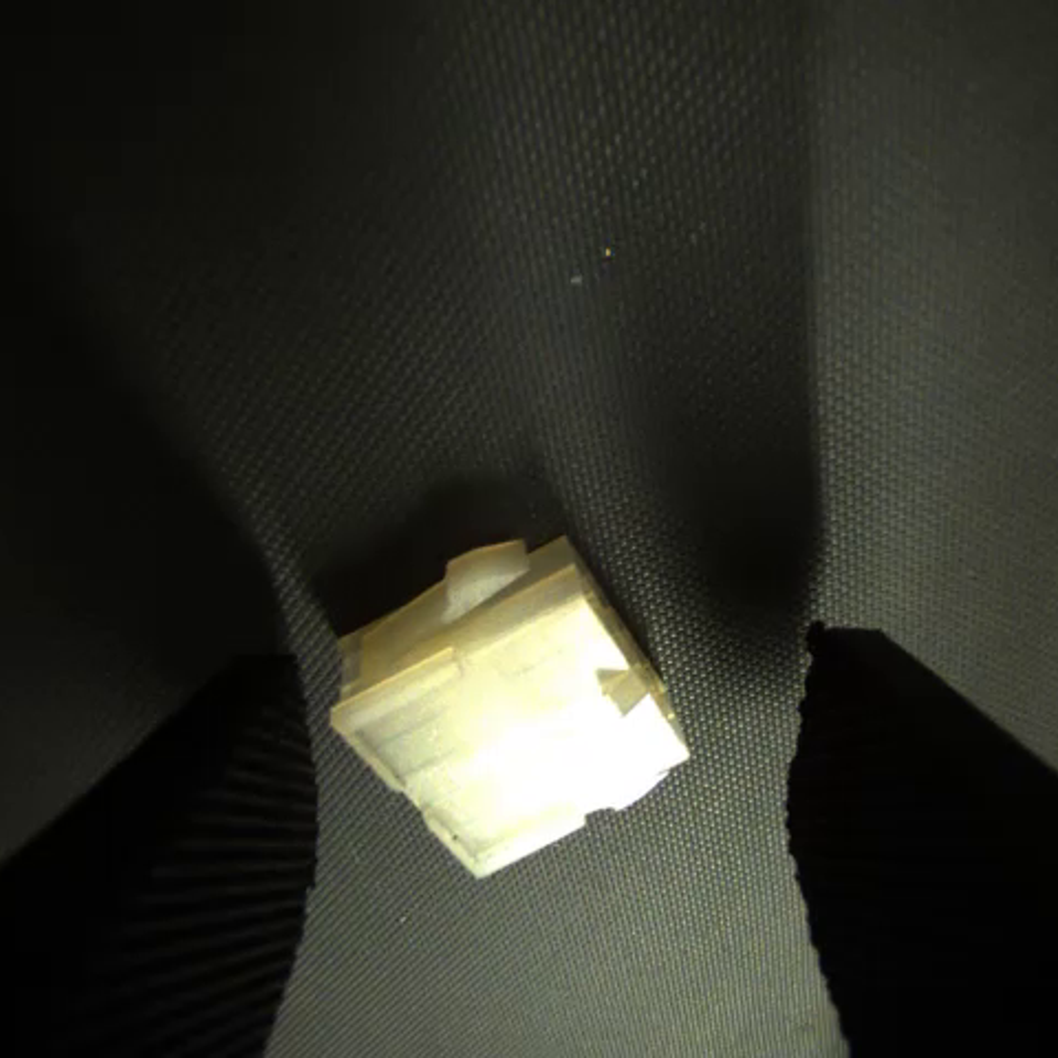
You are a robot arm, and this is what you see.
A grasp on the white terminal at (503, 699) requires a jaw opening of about 1 inch.
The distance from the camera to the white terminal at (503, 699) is 5 inches.
